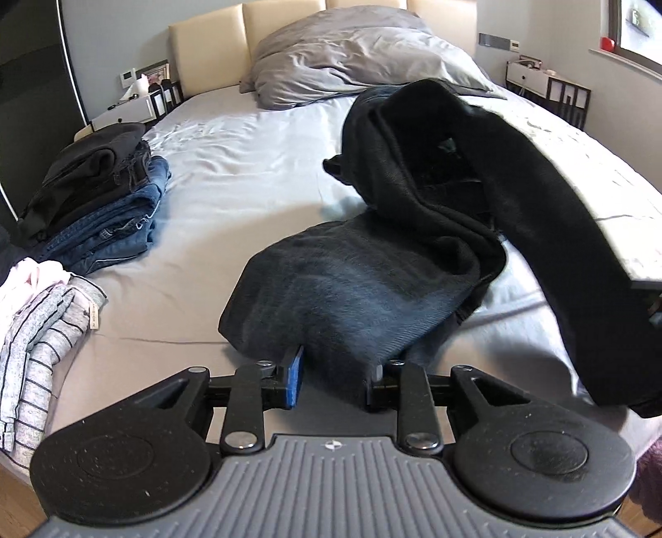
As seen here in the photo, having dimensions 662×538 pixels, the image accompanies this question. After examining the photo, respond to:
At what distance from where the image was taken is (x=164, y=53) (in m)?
1.326

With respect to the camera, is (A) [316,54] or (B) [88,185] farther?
(A) [316,54]

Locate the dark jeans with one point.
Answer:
(364, 289)

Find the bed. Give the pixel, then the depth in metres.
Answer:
(248,174), 0.563 metres

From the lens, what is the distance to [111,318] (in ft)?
1.091

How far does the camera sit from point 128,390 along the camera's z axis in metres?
0.262

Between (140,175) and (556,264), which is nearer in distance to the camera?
(556,264)

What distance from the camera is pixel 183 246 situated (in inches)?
16.66

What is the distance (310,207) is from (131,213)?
274 mm

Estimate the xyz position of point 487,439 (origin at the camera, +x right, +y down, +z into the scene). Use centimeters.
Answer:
(3.4, 3.6, 5.5)

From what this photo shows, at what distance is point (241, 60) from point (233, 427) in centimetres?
191.0

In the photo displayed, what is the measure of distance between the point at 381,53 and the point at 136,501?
1.230 m

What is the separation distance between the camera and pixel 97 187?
344 mm

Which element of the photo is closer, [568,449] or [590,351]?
[568,449]

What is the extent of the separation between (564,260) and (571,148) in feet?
2.557

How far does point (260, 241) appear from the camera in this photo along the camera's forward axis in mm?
414

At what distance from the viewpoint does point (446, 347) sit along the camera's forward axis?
27.9 centimetres

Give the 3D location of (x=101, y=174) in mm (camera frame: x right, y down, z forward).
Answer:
(-327, -145, 331)

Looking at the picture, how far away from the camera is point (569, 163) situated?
54.9 cm
